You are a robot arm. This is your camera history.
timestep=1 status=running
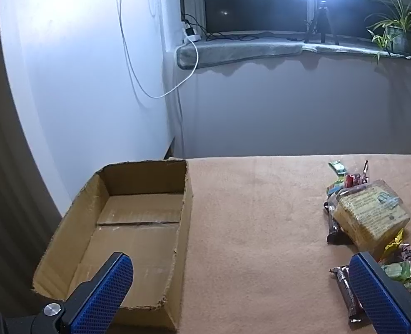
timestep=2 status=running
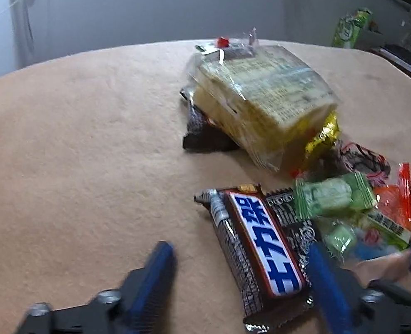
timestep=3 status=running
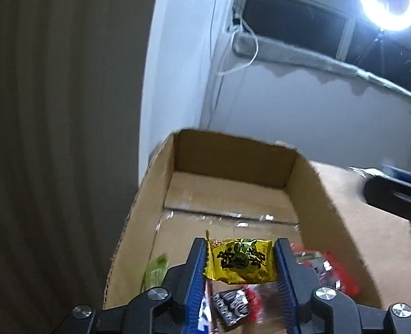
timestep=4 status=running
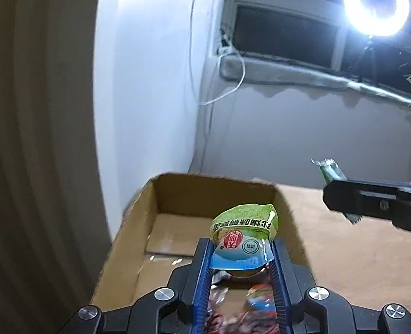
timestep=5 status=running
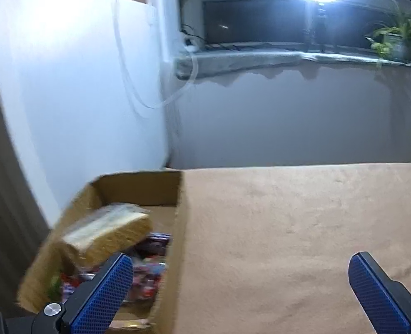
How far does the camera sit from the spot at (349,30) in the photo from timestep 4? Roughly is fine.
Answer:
48 in.
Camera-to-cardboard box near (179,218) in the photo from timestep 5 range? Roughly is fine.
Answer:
12 in.
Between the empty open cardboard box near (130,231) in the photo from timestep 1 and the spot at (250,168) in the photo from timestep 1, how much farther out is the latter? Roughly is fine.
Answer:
4 in.
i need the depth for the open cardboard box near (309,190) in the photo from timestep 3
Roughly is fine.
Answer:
11 in.
